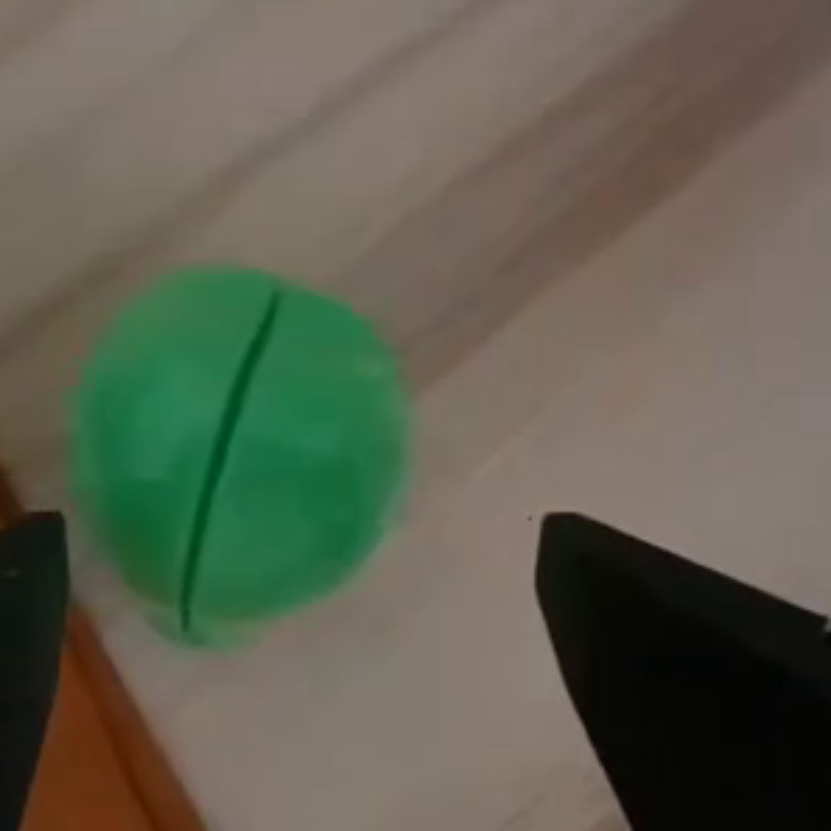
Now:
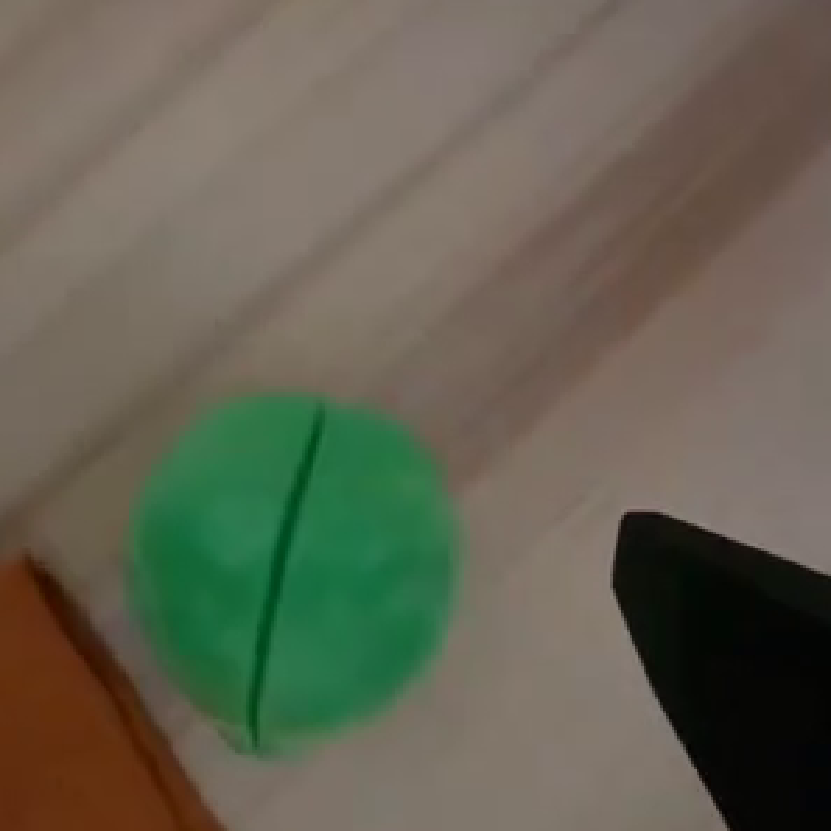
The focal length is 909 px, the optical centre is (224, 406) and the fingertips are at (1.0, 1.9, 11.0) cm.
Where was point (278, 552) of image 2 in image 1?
[226, 429]
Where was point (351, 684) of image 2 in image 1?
[288, 573]
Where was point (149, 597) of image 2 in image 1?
[87, 474]
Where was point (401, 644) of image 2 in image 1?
[342, 536]
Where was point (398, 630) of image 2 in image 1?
[340, 521]
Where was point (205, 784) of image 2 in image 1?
[133, 673]
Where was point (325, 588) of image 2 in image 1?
[269, 474]
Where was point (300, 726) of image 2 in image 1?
[234, 613]
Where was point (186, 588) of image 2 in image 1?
[129, 460]
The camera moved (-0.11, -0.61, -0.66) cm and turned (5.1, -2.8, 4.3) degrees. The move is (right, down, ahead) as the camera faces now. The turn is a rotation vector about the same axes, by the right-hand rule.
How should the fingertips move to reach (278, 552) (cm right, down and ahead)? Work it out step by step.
In image 1: (226, 429)
Lens distortion: small
With the camera's turn undone = (226, 429) rotated by (-5.1, 2.8, -4.3) degrees = (275, 508)
Shift in y = 508 - 552 = -44 px
Pixels from centre = 508 - 406 = 102 px
Depth = (focal length × move down - pixels from centre × move ahead) / shift = (909 × (-0.61) - 102 × (-0.66)) / (-44) = (-554.49 - (-67.32)) / (-44) = -487.17 / (-44) = 11.1 cm
Right of the camera = (x - centre x) × depth / focal length = (278 - 224) × 11.1 / 909 = 0.7 cm
Down from the camera = (y - centre y) × depth / focal length = (552 - 406) × 11.1 / 909 = 1.8 cm
Offset = (right, down, depth) - fingertips = (0.7, 1.8, 11.1) - (1.0, 1.9, 11.0) = (-0.3, -0.1, 0.1) cm
Between the fingers? yes
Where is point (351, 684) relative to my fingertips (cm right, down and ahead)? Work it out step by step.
In image 1: (288, 573)
Lens distortion: small
With the camera's turn undone = (288, 573) rotated by (-5.1, 2.8, -4.3) degrees = (350, 652)
Shift in y = 652 - 684 = -32 px
Pixels from centre = 652 - 406 = 246 px
Depth = (focal length × move down - pixels from centre × move ahead) / shift = (909 × (-0.61) - 246 × (-0.66)) / (-32) = (-554.49 - (-162.36)) / (-32) = -392.13 / (-32) = 12.3 cm
Right of the camera = (x - centre x) × depth / focal length = (351 - 224) × 12.3 / 909 = 1.7 cm
Down from the camera = (y - centre y) × depth / focal length = (684 - 406) × 12.3 / 909 = 3.8 cm
Offset = (right, down, depth) - fingertips = (1.7, 3.8, 12.3) - (1.0, 1.9, 11.0) = (0.7, 1.9, 1.3) cm
Between the fingers? no
